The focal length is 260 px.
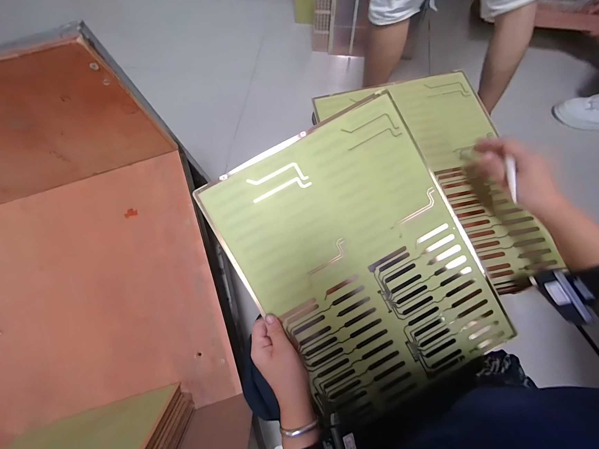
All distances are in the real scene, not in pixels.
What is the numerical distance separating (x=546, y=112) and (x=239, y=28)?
1.811 metres

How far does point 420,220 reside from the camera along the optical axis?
39.7 cm

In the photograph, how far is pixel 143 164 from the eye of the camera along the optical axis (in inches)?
23.68

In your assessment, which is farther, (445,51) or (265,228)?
(445,51)

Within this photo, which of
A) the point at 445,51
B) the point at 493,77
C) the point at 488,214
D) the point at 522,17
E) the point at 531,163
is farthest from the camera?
the point at 445,51

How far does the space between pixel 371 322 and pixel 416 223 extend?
165 mm

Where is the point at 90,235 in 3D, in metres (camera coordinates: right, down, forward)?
(-0.467, 0.025, 0.584)

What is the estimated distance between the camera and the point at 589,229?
1.065ft

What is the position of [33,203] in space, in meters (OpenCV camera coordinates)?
(-0.609, -0.049, 0.597)

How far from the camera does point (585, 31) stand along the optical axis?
107.6 cm

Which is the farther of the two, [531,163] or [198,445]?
[198,445]

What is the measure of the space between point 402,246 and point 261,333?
0.813ft

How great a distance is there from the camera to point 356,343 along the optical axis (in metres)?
0.396

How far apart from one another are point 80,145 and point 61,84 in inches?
6.05

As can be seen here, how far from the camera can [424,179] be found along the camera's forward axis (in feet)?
1.295

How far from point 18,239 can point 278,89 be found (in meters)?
0.963

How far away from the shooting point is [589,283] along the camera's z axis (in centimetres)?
32.3

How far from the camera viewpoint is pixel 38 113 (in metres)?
0.431

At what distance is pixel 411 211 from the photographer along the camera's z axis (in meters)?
0.396

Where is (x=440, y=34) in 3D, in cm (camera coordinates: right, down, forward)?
(65.6, -88.6, 121.0)

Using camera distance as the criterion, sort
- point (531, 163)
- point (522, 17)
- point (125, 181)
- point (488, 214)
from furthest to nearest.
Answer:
point (522, 17)
point (125, 181)
point (488, 214)
point (531, 163)

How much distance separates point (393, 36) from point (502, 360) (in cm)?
81.0

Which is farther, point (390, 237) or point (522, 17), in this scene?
point (522, 17)
